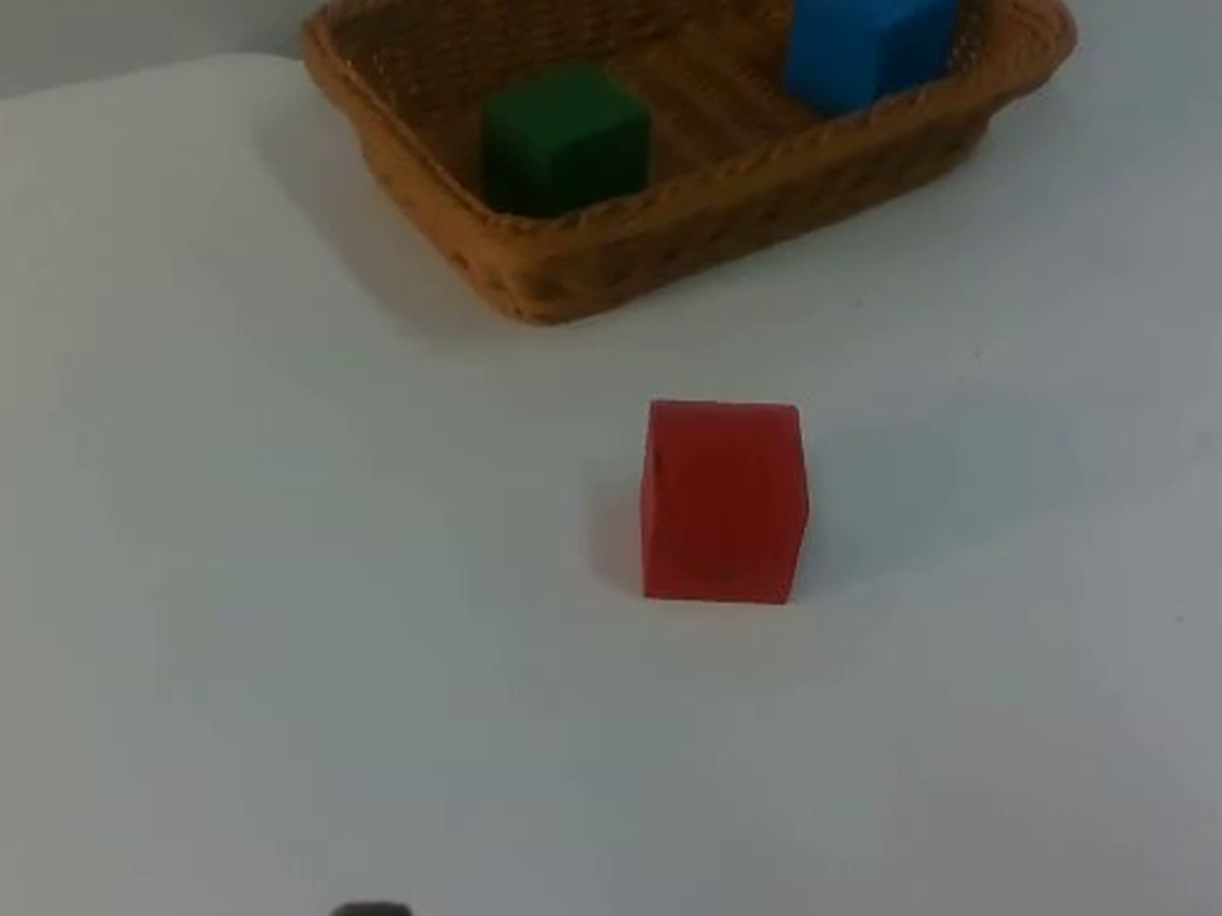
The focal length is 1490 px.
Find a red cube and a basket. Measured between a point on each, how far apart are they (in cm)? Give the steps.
Red cube: at (720, 504), depth ≈ 47.3 cm
Basket: at (691, 236), depth ≈ 59.0 cm
Gap across the image ≈ 11.3 cm
Depth gap = 59.0 - 47.3 = 11.7 cm
Total distance = sqrt(gap across the image^2 + depth gap^2) = sqrt(11.3^2 + 11.7^2) = 16.3 cm
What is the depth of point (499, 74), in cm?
68.3
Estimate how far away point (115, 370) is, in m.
0.587
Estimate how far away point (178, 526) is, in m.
0.533
